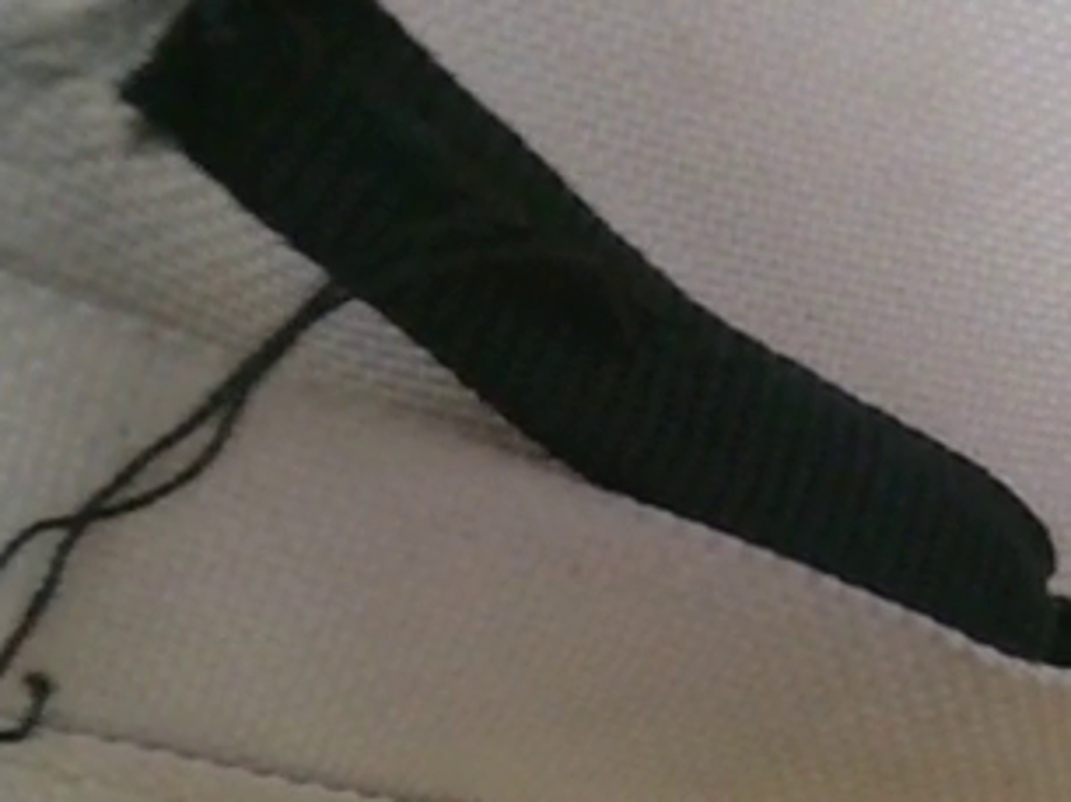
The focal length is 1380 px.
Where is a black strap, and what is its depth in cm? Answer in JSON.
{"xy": [278, 82], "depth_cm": 6.0}
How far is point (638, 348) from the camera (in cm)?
6.7
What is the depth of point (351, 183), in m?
0.061
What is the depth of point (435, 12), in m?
0.064
